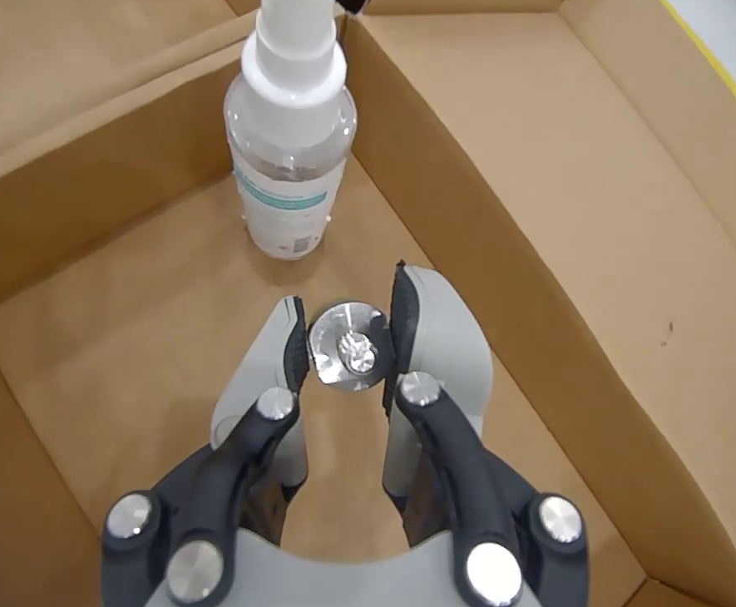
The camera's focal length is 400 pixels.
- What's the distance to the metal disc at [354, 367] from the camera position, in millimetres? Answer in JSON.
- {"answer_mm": 116}
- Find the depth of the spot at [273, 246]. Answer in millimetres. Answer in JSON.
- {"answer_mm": 186}
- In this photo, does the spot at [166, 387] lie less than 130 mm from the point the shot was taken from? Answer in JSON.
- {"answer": false}
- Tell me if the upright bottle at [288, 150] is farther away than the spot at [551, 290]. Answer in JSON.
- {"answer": false}
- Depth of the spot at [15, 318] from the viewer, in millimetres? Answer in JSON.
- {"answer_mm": 175}
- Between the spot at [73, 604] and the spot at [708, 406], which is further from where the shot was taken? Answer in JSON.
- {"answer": "spot at [708, 406]"}
